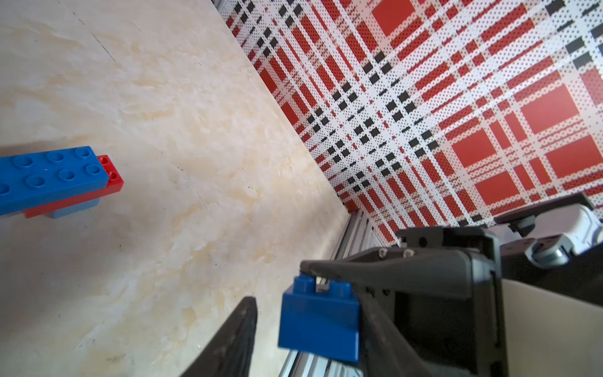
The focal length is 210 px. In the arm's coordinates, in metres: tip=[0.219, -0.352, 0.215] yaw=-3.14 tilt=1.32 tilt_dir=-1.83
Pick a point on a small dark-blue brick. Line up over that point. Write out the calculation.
Small dark-blue brick: pixel (318, 321)
Where the gripper would land: (155, 352)
Gap right in the image ~ 0.002 m
Gap up in the image ~ -0.007 m (as if seen from straight overhead; perspective puts the point's pixel above the landing spot)
Image right, in the arm's axes = (cos(yaw), sin(yaw)) = (cos(-3.14), sin(-3.14)) = (-1.000, -0.002)
Image up, in the arm's axes = (-sin(yaw), cos(yaw)) = (0.002, -1.000)
Move = gap right * image right + gap up * image up = 0.002 * (-1.000, -0.002) + (-0.007) * (0.002, -1.000) = (-0.002, 0.007) m
Target = tip + move = (0.219, -0.352) + (-0.002, 0.007) = (0.217, -0.345) m
Length of the move = sqrt((-0.002)**2 + 0.007**2) = 0.007 m
Lined up to begin with (within 0.02 m)? 0.007 < 0.02, so yes
